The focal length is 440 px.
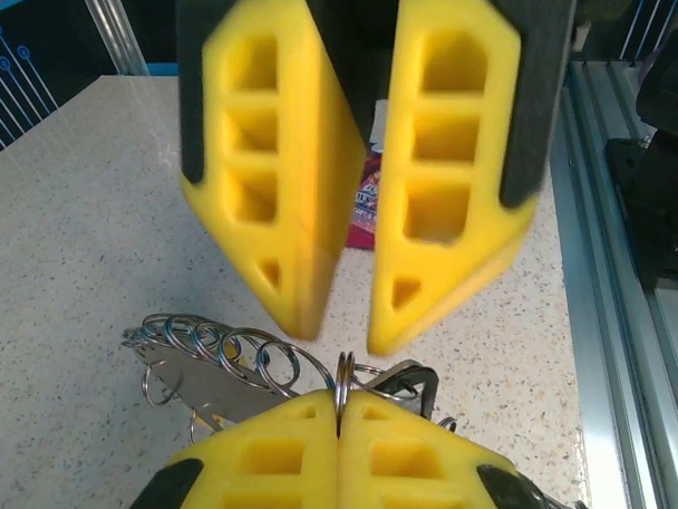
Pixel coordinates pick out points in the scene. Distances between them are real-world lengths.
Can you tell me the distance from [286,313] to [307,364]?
0.808 ft

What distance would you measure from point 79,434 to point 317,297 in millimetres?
293

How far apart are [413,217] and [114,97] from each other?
0.736m

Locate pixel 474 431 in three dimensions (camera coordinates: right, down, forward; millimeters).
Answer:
(86, 112, 273)

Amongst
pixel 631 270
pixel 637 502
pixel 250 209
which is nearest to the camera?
pixel 250 209

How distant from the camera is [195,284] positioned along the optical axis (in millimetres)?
383

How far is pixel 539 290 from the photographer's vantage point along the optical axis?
34.3cm

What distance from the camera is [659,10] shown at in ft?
1.802

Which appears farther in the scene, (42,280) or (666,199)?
(42,280)

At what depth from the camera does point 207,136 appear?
0.265 feet

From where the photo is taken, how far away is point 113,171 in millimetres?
525

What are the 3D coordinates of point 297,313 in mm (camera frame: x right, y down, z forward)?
(-8, 11, 82)

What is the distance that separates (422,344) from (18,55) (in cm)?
67.7

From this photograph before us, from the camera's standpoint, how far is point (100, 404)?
1.014ft

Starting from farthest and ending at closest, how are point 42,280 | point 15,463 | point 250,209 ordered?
point 42,280 → point 15,463 → point 250,209

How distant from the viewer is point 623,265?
0.354 metres

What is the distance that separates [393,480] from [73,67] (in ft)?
2.715

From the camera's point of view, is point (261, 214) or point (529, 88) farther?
point (261, 214)

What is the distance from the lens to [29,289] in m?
0.397

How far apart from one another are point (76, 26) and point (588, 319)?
2.675ft

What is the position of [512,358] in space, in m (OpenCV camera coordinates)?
(0.122, 0.073, 0.305)

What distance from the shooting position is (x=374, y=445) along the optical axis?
7.0 centimetres

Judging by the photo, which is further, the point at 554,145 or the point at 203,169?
the point at 554,145
